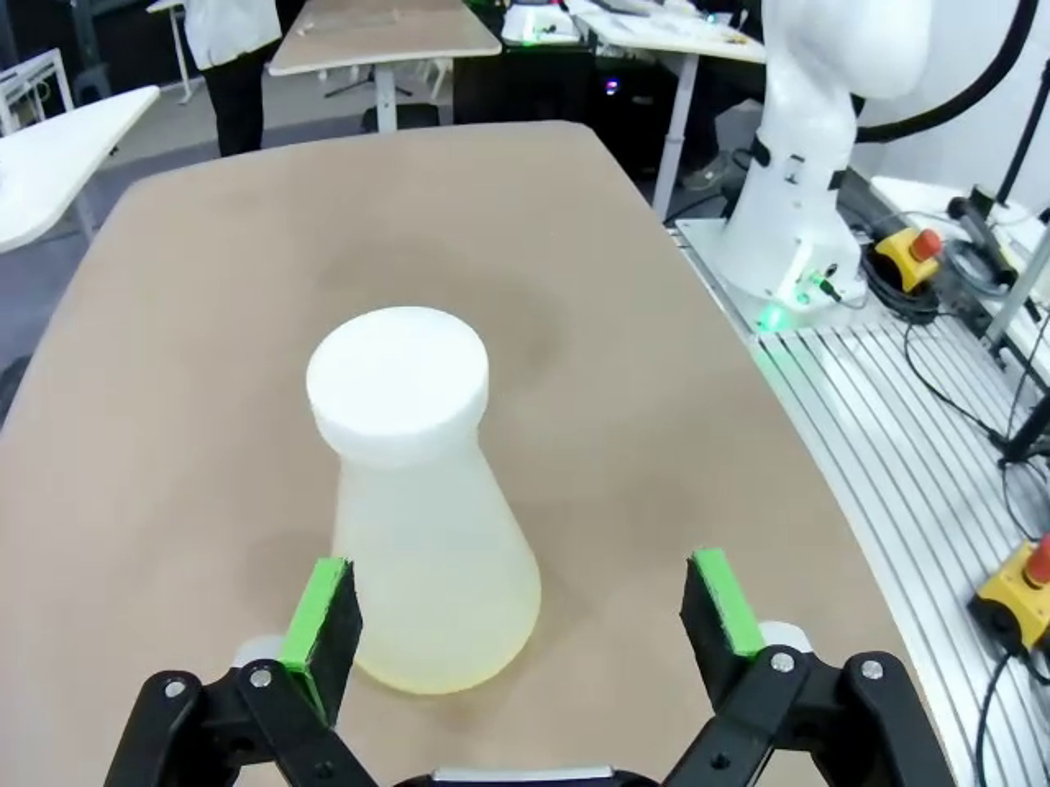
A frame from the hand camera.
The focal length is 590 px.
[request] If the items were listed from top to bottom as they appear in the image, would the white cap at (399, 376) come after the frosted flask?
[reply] No
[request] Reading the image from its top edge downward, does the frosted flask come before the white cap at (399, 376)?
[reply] No
